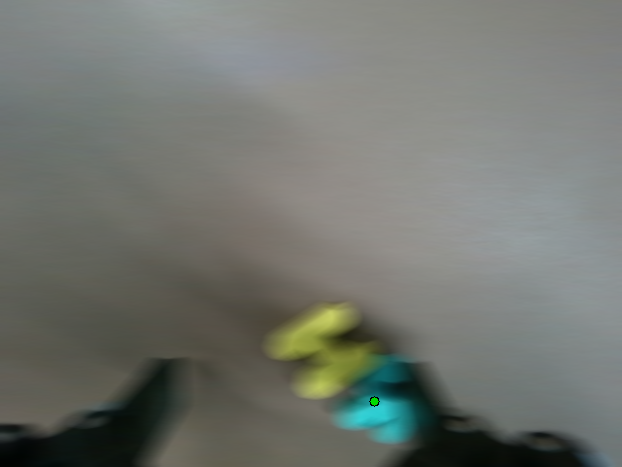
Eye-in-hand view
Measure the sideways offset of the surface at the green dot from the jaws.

right: 1.4 in

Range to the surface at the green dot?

5.9 in

